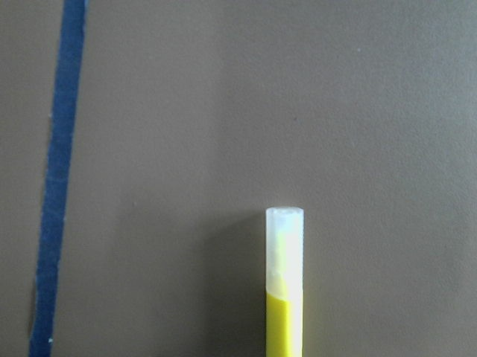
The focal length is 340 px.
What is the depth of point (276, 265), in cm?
14.2
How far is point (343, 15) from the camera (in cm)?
14.1
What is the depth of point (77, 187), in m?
0.148
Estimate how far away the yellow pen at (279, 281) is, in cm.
14.2
